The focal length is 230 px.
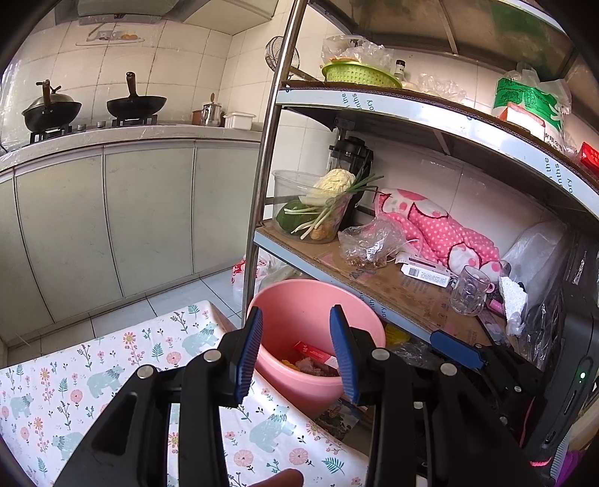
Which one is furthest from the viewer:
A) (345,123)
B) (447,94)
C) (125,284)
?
(125,284)

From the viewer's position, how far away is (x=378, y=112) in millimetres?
355

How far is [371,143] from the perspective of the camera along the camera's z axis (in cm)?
74.6

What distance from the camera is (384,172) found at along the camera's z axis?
2.454 feet

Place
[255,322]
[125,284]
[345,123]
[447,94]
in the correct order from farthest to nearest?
[125,284] > [345,123] > [447,94] > [255,322]

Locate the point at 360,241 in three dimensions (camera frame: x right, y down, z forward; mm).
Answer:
(136, -31, 492)

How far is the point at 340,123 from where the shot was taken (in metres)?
0.741

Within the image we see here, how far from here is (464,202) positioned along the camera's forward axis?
59.3 cm

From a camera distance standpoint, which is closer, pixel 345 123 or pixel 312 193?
pixel 312 193

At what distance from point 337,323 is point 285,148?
105.4cm

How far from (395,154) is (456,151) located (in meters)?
0.223

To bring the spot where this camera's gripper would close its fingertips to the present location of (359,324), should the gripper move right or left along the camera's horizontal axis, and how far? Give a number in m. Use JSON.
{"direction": "right", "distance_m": 0.115}

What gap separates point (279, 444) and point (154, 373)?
0.222m

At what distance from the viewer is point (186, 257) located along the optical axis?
3.388 ft

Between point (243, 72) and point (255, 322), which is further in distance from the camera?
point (243, 72)

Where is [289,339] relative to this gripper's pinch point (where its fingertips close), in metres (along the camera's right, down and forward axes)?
(-0.019, 0.150, 0.355)

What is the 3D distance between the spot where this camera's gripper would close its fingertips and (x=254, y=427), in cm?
19.5

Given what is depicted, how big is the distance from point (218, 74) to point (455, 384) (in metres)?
1.768

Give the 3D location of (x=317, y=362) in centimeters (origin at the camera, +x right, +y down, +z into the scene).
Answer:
(3.9, 21.2, 42.5)

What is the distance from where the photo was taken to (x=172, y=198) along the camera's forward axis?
84.7cm

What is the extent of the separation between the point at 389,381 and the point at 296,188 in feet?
1.695

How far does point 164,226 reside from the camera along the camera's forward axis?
87.3 cm

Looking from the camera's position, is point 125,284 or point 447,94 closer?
point 447,94

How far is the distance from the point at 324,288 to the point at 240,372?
0.377 metres

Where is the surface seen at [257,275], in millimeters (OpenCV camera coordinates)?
(-175, 86, 982)

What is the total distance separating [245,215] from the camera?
1214mm

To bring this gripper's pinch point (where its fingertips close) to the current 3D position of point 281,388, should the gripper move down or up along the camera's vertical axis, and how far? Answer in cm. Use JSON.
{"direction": "down", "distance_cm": 15.6}
